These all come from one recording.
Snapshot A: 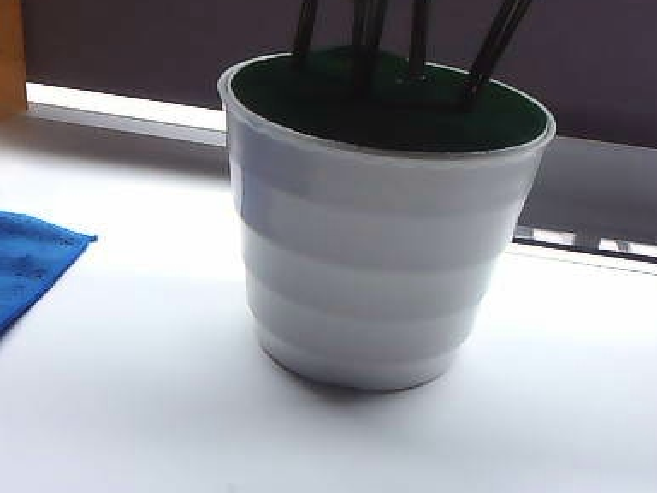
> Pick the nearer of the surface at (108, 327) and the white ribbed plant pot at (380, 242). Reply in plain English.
In the depth comparison of the surface at (108, 327) and the white ribbed plant pot at (380, 242), the closer one is the white ribbed plant pot at (380, 242).
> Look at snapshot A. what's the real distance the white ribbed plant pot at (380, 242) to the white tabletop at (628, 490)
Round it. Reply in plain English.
The straight-line distance between the white ribbed plant pot at (380, 242) and the white tabletop at (628, 490) is 16cm.
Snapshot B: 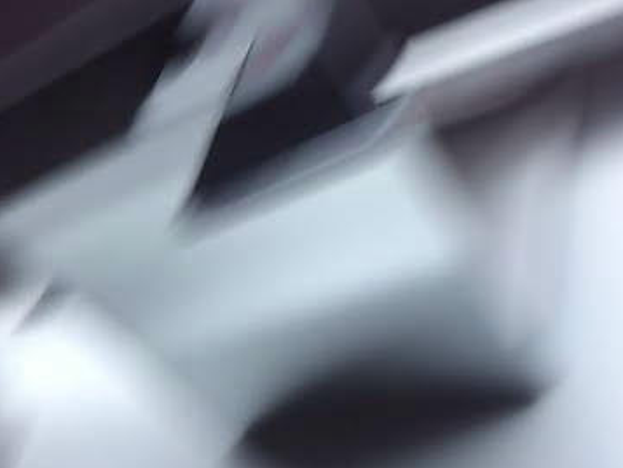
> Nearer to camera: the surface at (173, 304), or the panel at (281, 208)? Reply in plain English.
Looking at the surface at (173, 304) and the panel at (281, 208), what sits nearer the lens is the panel at (281, 208).
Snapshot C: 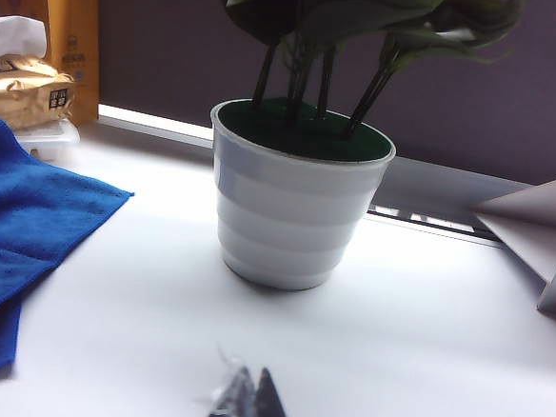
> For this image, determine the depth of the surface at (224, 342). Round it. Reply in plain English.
Along the camera's viewing axis, the surface at (224, 342) is 32cm out.
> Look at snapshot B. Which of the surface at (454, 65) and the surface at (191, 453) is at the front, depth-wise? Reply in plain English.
Between the surface at (454, 65) and the surface at (191, 453), the lens is nearest to the surface at (191, 453).
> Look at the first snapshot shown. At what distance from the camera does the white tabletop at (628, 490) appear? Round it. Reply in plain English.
The white tabletop at (628, 490) appears at a camera distance of 34cm.
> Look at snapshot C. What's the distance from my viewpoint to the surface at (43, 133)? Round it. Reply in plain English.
The depth of the surface at (43, 133) is 52cm.
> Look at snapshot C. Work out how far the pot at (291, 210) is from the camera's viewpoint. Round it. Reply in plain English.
The range from the camera to the pot at (291, 210) is 34cm.
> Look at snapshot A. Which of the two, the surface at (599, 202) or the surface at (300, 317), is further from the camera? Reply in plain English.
Seen from the camera, of the surface at (599, 202) and the surface at (300, 317) the further one is the surface at (599, 202).
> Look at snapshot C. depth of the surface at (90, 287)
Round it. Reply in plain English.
The surface at (90, 287) appears at a camera distance of 36cm.
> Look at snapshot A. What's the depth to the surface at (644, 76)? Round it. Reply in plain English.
The depth at the surface at (644, 76) is 62cm.
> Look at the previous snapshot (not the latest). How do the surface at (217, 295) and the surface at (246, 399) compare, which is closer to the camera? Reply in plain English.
Weighing the surface at (217, 295) against the surface at (246, 399) for camera distance, the nearer is the surface at (217, 295).
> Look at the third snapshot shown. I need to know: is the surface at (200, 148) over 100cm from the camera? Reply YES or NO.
NO
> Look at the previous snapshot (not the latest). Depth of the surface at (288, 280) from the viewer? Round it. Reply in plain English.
The depth of the surface at (288, 280) is 33cm.
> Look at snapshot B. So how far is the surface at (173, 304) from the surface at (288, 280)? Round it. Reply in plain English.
Going straight from the surface at (173, 304) to the surface at (288, 280) covers 6cm.
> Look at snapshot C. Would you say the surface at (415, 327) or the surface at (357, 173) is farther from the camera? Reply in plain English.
Comparing how far the surface at (415, 327) and the surface at (357, 173) are from the camera, the farther is the surface at (415, 327).
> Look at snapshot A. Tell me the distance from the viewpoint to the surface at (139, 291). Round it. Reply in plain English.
The depth at the surface at (139, 291) is 46cm.
